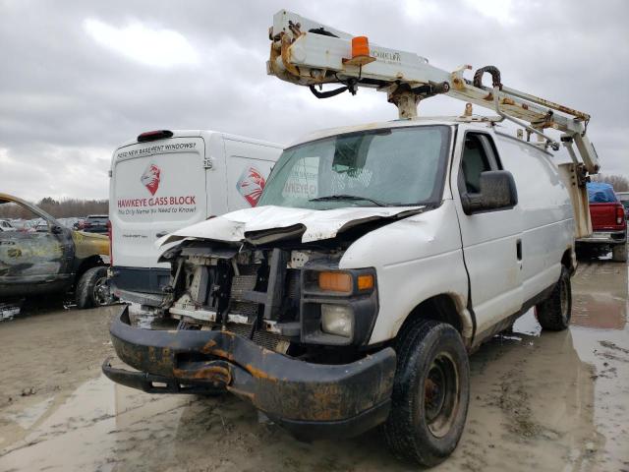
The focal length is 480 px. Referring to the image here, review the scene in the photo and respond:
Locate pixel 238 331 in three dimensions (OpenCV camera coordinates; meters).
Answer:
(-0.45, 0.57, 2.86)

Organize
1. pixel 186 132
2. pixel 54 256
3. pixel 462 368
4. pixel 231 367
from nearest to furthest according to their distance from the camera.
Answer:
pixel 231 367 < pixel 462 368 < pixel 186 132 < pixel 54 256

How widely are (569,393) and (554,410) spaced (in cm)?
42

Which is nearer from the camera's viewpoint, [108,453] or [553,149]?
[108,453]

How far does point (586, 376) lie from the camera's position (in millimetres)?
4336

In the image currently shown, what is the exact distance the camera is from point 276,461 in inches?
115

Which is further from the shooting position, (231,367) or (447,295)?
(447,295)

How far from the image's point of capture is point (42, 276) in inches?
296

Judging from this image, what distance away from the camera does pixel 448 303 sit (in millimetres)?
3213

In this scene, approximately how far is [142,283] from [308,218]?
3828mm

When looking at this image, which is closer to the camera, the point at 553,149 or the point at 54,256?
the point at 553,149

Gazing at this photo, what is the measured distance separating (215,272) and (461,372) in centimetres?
166

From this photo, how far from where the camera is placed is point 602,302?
7.58 meters

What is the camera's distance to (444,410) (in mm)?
3014

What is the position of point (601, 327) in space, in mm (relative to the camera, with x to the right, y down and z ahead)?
(3571, 1142, 6008)

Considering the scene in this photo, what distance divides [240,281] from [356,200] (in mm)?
998

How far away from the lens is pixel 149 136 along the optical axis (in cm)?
609

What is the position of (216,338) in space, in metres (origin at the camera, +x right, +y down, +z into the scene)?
(-0.52, 0.55, 2.60)

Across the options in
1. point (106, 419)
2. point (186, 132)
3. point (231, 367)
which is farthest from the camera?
point (186, 132)

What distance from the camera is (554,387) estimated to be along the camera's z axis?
4.07 metres

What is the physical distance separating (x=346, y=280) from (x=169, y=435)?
188cm

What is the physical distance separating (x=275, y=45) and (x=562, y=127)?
6138mm

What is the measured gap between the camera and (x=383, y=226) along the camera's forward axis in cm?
275
